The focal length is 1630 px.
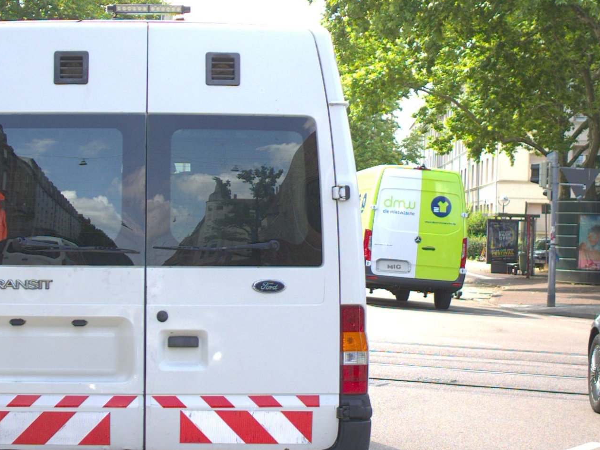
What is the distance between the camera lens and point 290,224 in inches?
368

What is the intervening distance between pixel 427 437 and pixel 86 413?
4.69m

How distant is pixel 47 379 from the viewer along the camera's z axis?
6.78 m

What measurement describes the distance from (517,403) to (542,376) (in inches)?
98.8

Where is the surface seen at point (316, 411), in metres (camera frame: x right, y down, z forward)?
(0.07, 0.77, 6.78)

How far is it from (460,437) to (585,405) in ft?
8.38

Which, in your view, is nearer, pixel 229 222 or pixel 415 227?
pixel 229 222

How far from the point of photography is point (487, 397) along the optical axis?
13481 millimetres

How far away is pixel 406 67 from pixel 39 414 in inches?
2059

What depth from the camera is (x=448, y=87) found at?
59862 millimetres

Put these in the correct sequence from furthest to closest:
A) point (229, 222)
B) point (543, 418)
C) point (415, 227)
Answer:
point (415, 227) > point (543, 418) > point (229, 222)

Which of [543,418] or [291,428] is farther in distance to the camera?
[543,418]

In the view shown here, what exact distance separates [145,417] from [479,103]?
56415 millimetres

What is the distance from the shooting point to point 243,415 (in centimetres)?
676

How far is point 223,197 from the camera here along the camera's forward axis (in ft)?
30.6

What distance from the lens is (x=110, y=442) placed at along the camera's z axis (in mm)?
6667

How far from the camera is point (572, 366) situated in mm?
16723

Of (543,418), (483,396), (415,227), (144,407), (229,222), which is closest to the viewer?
(144,407)

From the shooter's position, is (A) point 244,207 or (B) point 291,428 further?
(A) point 244,207

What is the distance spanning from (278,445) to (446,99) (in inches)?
2310

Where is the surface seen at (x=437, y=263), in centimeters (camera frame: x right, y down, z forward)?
(249, 70, 2953)

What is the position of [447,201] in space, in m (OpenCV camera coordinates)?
(2.68, -0.43, 29.61)

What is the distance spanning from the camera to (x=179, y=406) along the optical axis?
670 cm
